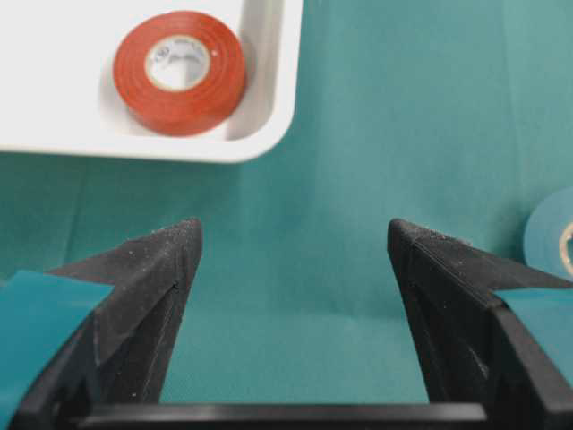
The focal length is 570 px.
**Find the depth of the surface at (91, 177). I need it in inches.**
It's about 12.3 inches away.

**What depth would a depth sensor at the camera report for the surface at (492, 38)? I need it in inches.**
Around 13.3 inches.

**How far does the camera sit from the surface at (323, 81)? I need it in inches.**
13.0 inches.

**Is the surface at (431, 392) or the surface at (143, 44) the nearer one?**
Looks like the surface at (431, 392).

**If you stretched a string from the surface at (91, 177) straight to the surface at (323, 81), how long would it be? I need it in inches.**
That's roughly 5.6 inches.

